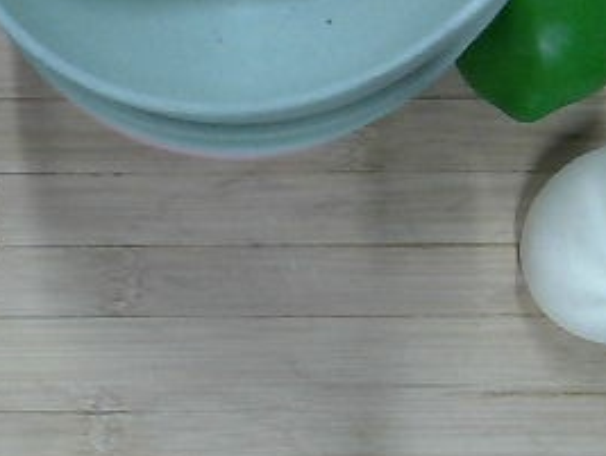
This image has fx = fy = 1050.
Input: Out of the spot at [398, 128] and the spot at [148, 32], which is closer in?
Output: the spot at [148, 32]
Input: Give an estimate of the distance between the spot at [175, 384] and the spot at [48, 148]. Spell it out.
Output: three inches
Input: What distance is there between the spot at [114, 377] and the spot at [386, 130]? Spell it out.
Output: four inches
